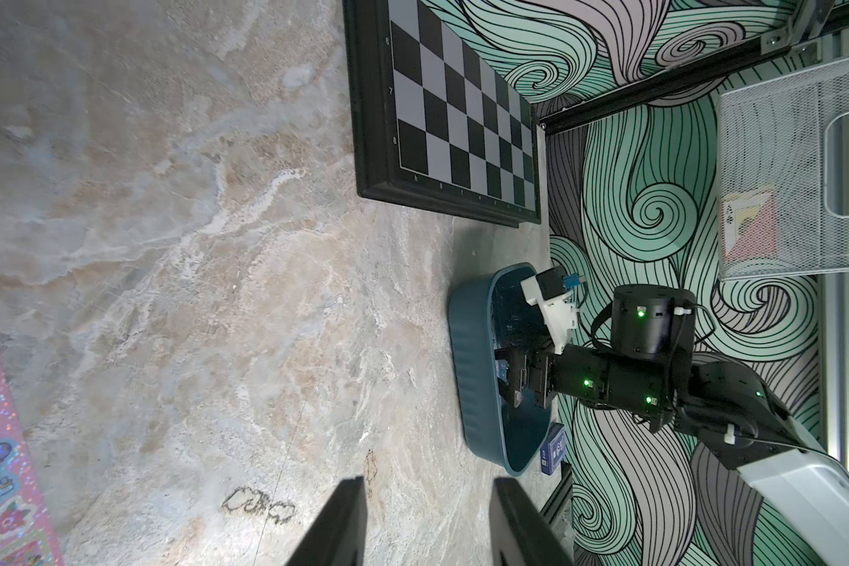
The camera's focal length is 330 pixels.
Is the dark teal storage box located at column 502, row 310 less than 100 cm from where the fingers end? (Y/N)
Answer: Y
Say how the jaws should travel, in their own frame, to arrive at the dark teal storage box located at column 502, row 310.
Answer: 11.5 cm right, then 15.6 cm down, then 39.4 cm forward
